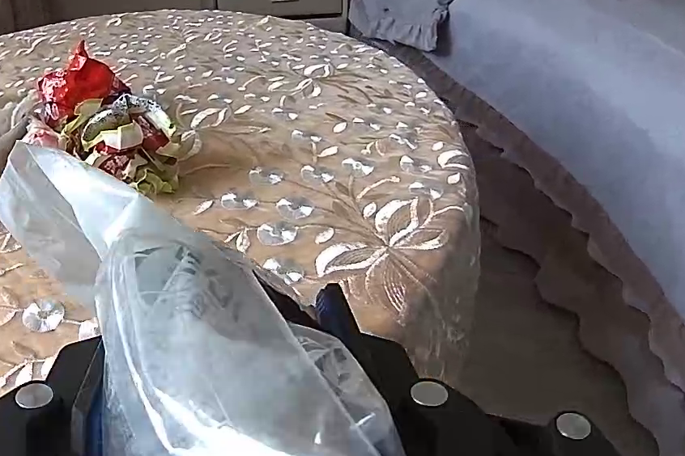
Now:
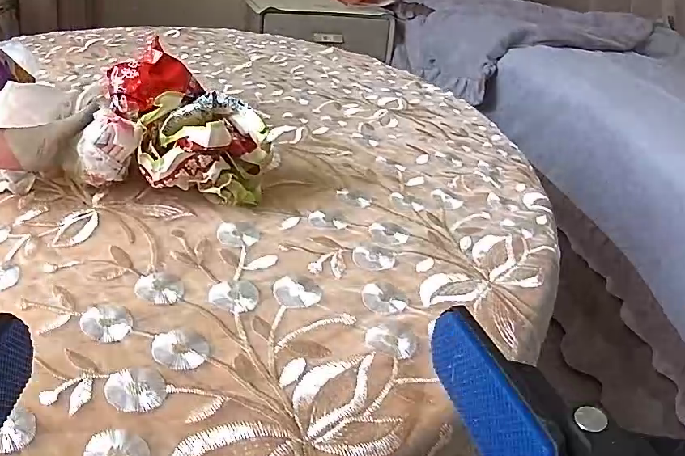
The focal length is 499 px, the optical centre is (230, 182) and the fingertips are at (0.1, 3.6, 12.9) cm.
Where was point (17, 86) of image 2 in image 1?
out of view
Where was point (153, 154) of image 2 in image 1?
[77, 159]
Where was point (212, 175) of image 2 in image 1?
[129, 172]
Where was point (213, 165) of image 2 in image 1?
[129, 163]
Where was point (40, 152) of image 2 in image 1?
out of view
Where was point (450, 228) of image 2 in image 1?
[356, 196]
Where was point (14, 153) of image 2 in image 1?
out of view
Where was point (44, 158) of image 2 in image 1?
out of view
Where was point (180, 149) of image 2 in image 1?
[98, 153]
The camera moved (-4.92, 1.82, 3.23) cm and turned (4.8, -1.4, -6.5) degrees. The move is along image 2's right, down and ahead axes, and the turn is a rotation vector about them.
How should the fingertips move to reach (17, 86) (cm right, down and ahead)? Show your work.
Match in image 1: out of view, so can't triangulate
Depth by eye ≈ 31.7 cm
Right of the camera ≈ -14.7 cm
Down from the camera ≈ -6.6 cm
Offset = (right, down, depth) − fingertips = (-14.7, -6.6, 31.7) − (0.1, 3.6, 12.9) = (-14.8, -10.2, 18.8) cm
Between the fingers? no
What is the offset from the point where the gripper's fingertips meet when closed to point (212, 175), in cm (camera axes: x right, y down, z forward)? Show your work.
Match in image 1: (129, 172)
Lens distortion: small
With the camera's turn undone = (129, 172) rotated by (-4.8, 1.4, 6.5) degrees = (141, 203)
Disparity in x = 141 − 212 = -71 px
Pixels from centre = 141 − 230 = -89 px
Depth = (focal length × move right − pixels from centre × move ahead) / disparity = (499 × (-4.92) − (-89) × 3.23) / (-71) = (-2455.08 − (-287.47)) / (-71) = -2167.61 / (-71) = 30.5 cm
Right of the camera = (x − centre x) × depth / focal length = (212 − 230) × 30.5 / 499 = -1.1 cm
Down from the camera = (y − centre y) × depth / focal length = (175 − 182) × 30.5 / 499 = -0.4 cm
Offset = (right, down, depth) − fingertips = (-1.1, -0.4, 30.5) − (0.1, 3.6, 12.9) = (-1.2, -4.0, 17.6) cm
Between the fingers? no
